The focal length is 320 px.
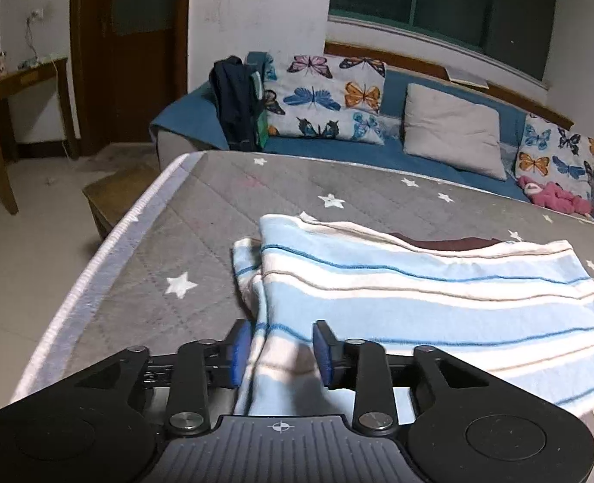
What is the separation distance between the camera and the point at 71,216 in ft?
4.542

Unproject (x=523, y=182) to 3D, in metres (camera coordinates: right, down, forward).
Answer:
(1.234, -0.327, 1.426)

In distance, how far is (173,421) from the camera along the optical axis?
0.058 m

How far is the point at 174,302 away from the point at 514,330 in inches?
10.69

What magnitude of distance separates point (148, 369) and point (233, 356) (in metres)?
0.029

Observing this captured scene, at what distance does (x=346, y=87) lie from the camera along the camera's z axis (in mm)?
1449

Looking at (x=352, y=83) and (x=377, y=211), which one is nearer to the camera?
(x=377, y=211)

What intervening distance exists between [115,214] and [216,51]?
1.313m

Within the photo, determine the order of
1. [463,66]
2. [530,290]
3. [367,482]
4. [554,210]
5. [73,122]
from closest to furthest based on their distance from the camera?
[367,482] → [530,290] → [554,210] → [73,122] → [463,66]

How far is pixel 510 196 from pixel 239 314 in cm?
158.0

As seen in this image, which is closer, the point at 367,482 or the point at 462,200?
the point at 367,482

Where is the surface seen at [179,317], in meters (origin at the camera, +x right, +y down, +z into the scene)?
(-0.081, 0.052, 0.209)

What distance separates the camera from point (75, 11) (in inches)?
51.64

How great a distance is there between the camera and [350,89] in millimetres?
1455

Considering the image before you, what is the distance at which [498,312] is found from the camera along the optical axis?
0.761ft

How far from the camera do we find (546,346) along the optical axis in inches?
8.06

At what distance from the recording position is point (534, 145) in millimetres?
1530

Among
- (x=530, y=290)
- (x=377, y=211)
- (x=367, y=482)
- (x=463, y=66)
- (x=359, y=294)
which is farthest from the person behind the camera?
(x=463, y=66)

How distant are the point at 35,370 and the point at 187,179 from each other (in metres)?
0.274

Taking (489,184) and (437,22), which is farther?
(437,22)

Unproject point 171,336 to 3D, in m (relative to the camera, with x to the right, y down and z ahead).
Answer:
(-0.083, 0.062, 0.196)

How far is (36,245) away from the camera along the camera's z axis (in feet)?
3.868

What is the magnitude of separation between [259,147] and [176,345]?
113.1 centimetres
